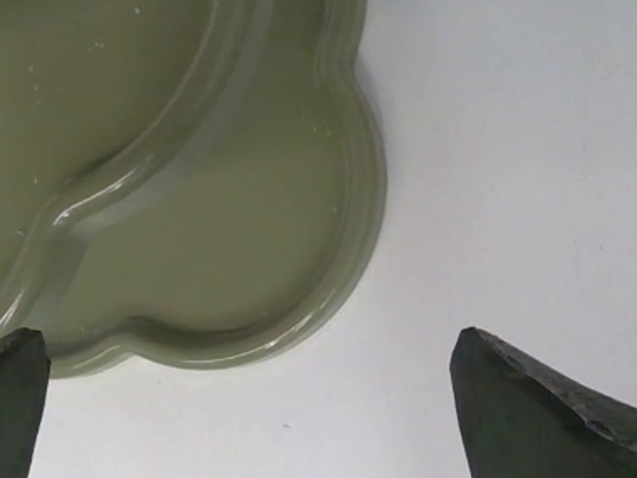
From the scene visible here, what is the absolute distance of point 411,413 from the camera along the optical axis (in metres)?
0.306

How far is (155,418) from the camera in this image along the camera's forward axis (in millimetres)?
338

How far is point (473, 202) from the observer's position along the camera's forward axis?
307 mm

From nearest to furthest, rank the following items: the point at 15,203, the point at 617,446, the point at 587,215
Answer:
1. the point at 617,446
2. the point at 15,203
3. the point at 587,215

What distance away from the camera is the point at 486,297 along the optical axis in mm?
302

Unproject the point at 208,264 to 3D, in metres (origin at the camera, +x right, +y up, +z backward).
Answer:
(-0.051, -0.012, -0.332)

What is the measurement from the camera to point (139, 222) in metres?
0.344

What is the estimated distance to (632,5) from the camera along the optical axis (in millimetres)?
297

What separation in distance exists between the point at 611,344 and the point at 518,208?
0.063m

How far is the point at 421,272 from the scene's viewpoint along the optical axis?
0.310 metres

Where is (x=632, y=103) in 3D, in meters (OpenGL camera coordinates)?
(0.122, 0.053, -0.294)

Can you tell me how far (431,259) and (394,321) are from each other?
3.1 cm

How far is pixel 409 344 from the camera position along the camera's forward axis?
309 mm

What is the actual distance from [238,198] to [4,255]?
13.8cm

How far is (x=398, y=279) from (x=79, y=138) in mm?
156

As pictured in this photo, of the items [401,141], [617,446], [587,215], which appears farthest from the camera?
[401,141]

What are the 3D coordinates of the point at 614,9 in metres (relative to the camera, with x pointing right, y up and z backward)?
(0.116, 0.091, -0.299)

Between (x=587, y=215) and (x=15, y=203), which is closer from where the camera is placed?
(x=15, y=203)

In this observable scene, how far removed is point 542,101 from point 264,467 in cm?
19.6

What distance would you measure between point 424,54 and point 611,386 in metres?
0.155

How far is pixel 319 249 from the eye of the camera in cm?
31.6

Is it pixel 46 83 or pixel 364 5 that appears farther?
pixel 364 5

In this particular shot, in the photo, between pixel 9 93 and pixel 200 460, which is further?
pixel 200 460
